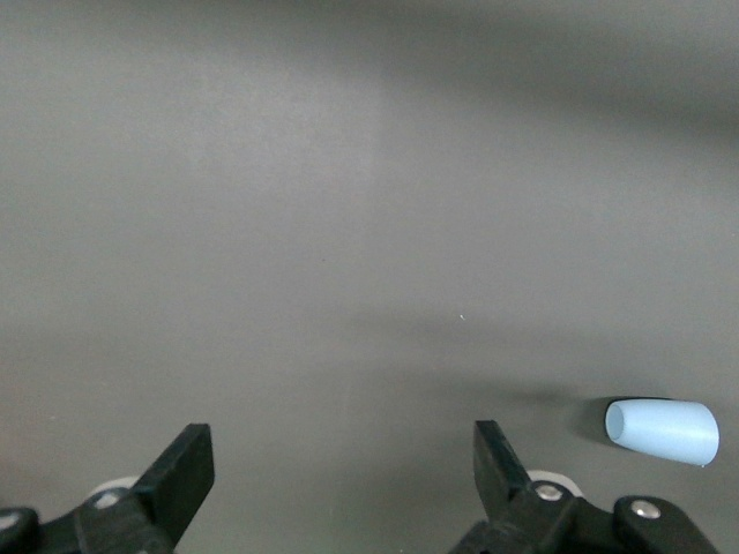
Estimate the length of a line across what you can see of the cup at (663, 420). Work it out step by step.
Physical size ≈ 7.2 cm
Opposite edges: (656, 456), (668, 400)
Size in pixels = √((668 − 656)² + (456 − 400)²) = 57 px
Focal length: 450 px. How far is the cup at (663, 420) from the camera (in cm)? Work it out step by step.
Distance = focal length × physical size ÷ size in pixels = 450 × 7.2 ÷ 57 = 56.8 cm
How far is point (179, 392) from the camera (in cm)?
58.0
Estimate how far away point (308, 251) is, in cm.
55.4
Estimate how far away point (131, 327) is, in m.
0.562
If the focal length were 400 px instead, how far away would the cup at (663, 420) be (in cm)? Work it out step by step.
Distance = focal length × physical size ÷ size in pixels = 400 × 7.2 ÷ 57 = 50.5 cm
